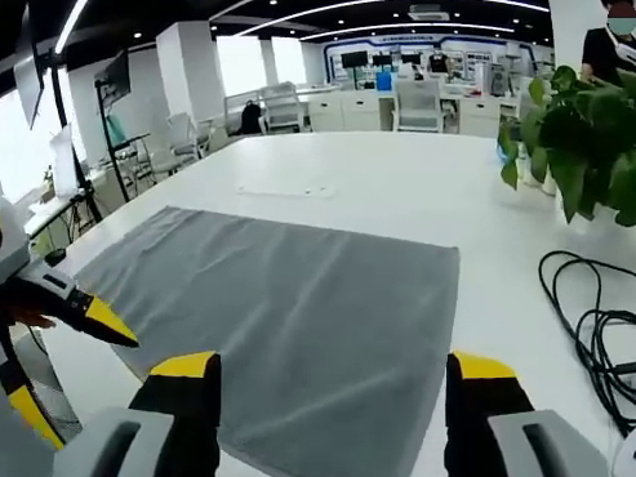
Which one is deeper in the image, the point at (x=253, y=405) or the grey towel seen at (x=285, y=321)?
The grey towel seen at (x=285, y=321).
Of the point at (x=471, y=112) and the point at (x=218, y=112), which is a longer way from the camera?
The point at (x=218, y=112).
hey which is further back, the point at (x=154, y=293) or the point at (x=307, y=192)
The point at (x=307, y=192).
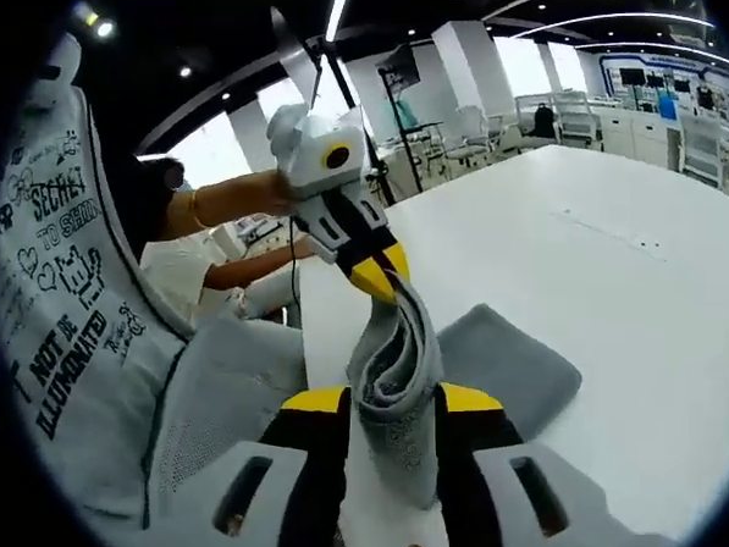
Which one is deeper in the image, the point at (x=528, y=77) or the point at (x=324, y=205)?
The point at (x=528, y=77).
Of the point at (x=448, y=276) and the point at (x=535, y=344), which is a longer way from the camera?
The point at (x=448, y=276).
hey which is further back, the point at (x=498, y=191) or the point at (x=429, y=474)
The point at (x=498, y=191).
